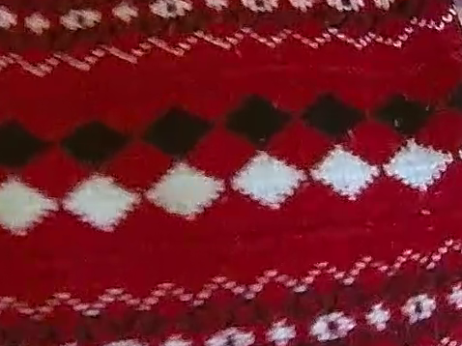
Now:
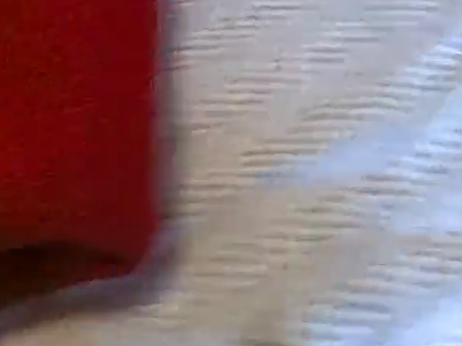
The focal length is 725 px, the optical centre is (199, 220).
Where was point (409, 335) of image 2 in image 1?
out of view
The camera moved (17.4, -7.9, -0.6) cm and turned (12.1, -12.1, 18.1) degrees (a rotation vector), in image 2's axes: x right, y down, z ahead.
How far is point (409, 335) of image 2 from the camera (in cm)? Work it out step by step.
Same point in image 1: out of view, so can't triangulate
Depth ≈ 19.1 cm
